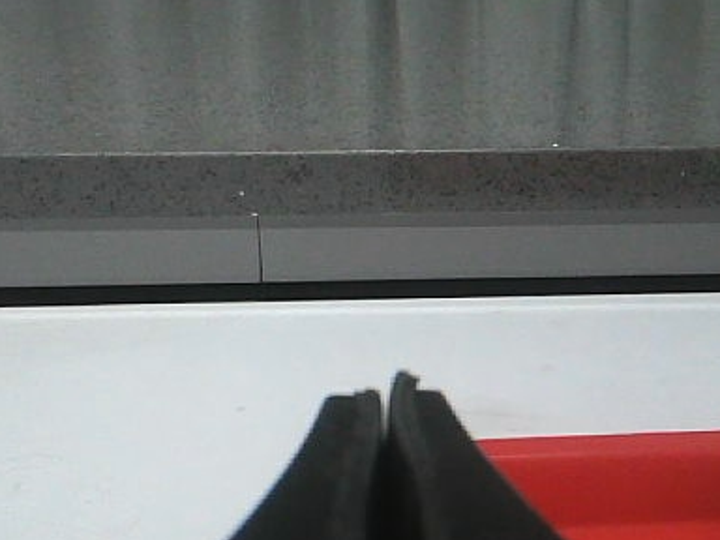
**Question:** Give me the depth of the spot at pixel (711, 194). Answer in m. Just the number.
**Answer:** 0.542

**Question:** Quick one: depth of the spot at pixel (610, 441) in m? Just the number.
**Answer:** 0.386

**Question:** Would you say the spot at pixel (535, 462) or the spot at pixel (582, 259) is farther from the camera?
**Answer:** spot at pixel (582, 259)

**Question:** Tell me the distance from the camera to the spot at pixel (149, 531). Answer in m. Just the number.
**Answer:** 0.391

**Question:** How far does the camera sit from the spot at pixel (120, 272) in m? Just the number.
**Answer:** 0.572

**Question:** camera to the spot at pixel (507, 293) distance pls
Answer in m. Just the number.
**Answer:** 0.587

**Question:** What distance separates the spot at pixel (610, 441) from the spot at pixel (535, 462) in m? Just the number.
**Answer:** 0.034

